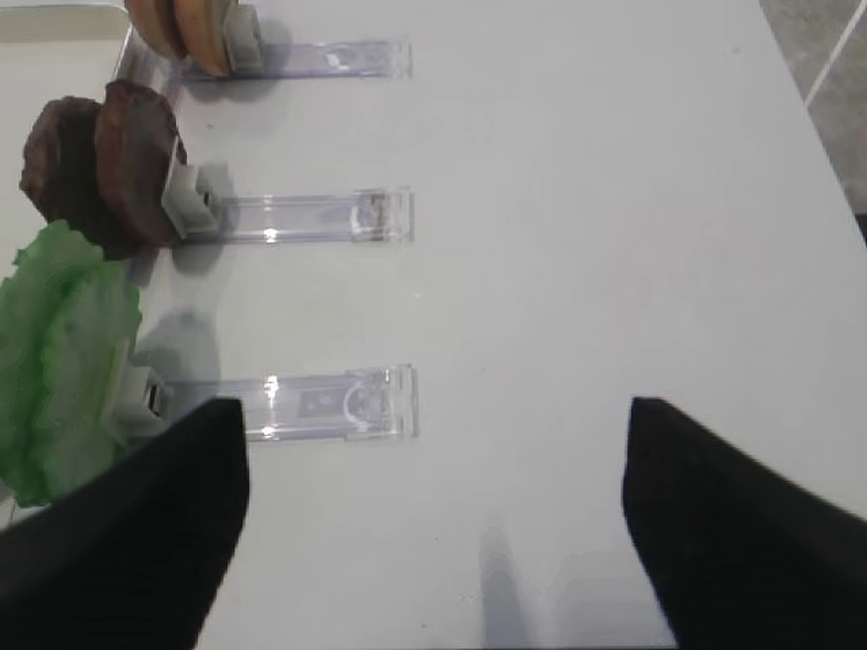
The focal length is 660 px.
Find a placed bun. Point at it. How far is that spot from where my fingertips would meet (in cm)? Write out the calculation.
Where the fingertips would meet: pixel (435, 439), depth ≈ 12.2 cm
Placed bun: pixel (157, 23), depth ≈ 41.1 cm
Forward = object depth − fingertip depth = 41.1 − 12.2 = 28.9 cm
Right of the fingertips ≈ -17.2 cm
Down from the fingertips ≈ -19.8 cm
Straight-line distance = √(forward² + right² + down²) = √(28.9² + (-17.2)² + (-19.8)²) = 39.0 cm
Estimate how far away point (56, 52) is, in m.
0.503
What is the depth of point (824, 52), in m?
1.678
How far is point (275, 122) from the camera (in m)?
0.459
